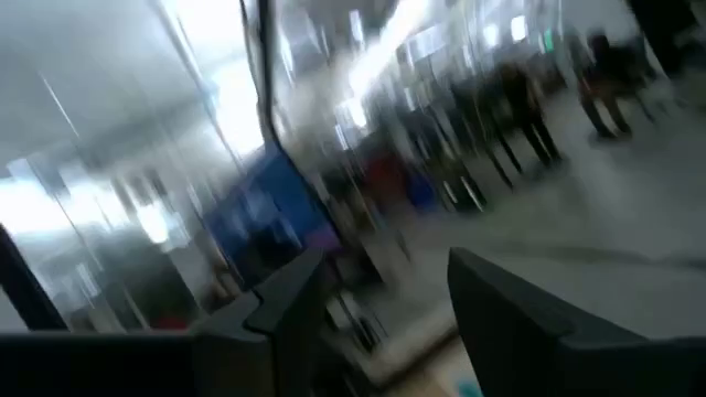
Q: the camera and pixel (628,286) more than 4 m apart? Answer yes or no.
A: No.
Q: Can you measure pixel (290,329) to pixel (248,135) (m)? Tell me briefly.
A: Around 3.98 m, point to point.
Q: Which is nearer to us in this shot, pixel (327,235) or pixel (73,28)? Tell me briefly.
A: Going with pixel (327,235).
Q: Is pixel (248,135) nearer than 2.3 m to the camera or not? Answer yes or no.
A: No.
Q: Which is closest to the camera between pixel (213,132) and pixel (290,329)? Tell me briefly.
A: Pixel (290,329) is in front.
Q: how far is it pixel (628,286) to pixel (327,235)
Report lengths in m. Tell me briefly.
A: That's roughly 1.87 m.
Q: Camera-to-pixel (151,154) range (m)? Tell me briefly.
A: Somewhere near 3.64 m.
